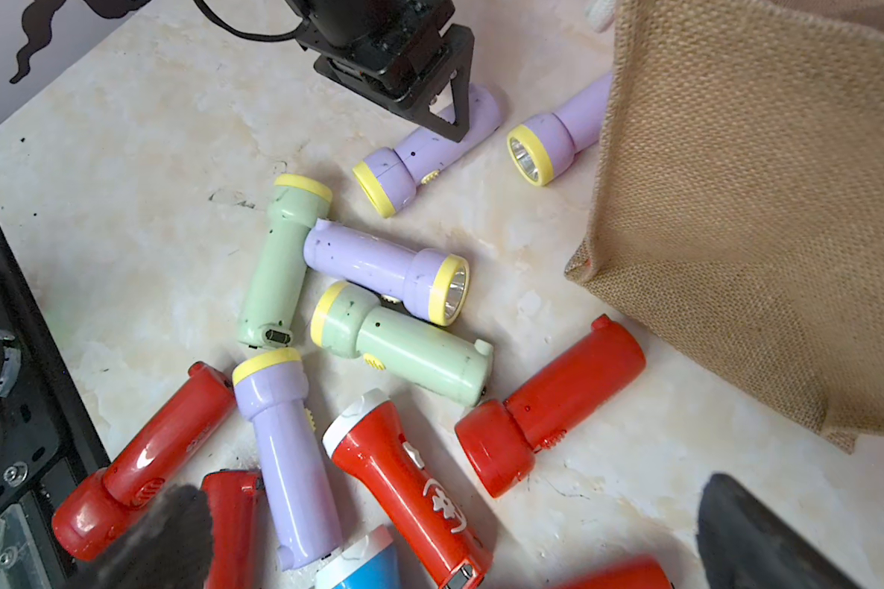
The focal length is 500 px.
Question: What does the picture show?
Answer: Several purple, green and red flashlights lie scattered on a pale marbled surface beside a brown woven bag, with black robotic gripper parts at the edges.

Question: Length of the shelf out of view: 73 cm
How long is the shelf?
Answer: The shelf is 73 cm long.

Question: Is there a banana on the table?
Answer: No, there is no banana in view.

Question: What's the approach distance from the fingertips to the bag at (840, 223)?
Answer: approx. 10.8 centimeters

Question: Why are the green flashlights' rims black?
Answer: Their rims are yellow, not black.

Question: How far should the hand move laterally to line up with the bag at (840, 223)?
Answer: right by 14.5 centimeters

